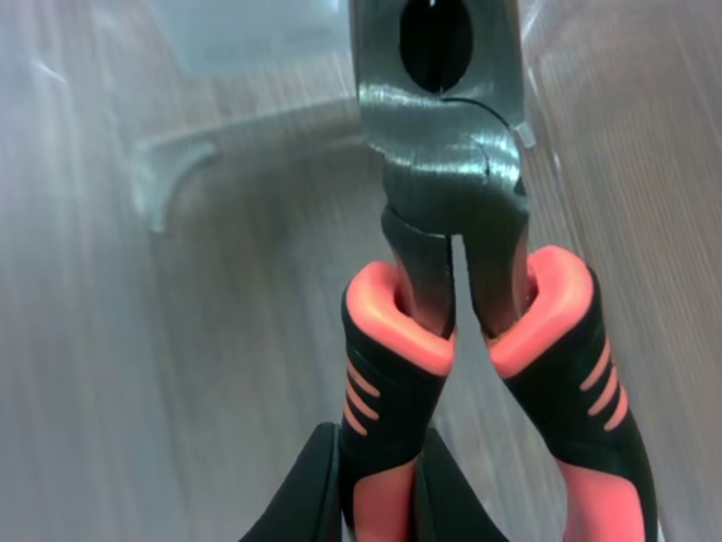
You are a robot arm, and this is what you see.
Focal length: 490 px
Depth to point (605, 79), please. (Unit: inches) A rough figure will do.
8 inches.
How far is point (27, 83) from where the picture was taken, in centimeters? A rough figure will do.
19 centimeters.
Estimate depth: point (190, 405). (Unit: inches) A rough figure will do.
7 inches.
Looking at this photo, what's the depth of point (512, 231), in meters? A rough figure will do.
0.07 meters.
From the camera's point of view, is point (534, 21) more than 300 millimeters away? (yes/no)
No.
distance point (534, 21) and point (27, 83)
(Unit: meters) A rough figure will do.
0.20 meters.
